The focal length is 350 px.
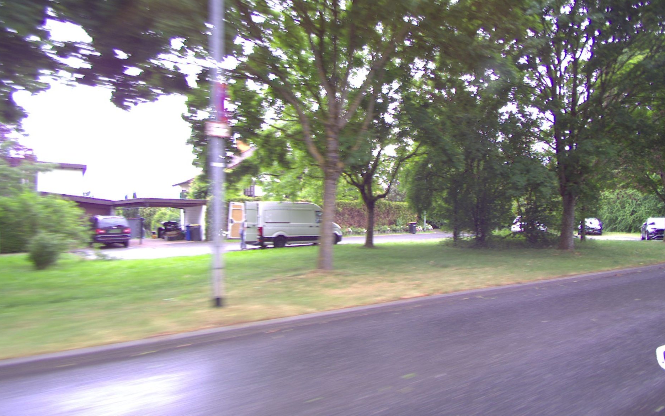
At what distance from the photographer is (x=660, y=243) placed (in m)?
16.7

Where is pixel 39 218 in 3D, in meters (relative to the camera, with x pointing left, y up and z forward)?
(9.09, -0.31, 10.93)

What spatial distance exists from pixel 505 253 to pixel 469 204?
4317mm

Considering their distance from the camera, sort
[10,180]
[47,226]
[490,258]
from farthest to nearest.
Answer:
[10,180]
[47,226]
[490,258]

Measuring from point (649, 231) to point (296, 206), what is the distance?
21.8m

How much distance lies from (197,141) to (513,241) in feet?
50.0

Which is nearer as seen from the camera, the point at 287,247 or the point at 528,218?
the point at 287,247

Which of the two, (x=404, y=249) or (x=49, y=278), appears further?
(x=404, y=249)

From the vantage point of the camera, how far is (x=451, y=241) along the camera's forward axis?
18.0 m

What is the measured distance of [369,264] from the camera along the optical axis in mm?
9496

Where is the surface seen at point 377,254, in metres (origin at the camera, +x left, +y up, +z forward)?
(-1.53, -1.51, 11.78)

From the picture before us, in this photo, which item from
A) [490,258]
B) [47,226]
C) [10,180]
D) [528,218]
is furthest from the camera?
[528,218]

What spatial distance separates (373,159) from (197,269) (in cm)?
957

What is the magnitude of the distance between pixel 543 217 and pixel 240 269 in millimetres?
13556

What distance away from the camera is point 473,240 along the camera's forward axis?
658 inches

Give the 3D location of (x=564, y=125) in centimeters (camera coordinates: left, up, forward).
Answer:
(-880, 302, 1323)

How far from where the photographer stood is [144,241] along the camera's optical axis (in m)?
21.1

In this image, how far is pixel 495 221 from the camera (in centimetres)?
1645

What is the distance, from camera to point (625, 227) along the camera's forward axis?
36.5m

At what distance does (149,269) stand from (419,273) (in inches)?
266

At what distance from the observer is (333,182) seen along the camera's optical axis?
834 centimetres

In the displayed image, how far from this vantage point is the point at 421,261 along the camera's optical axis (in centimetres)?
1004

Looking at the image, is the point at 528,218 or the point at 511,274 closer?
the point at 511,274
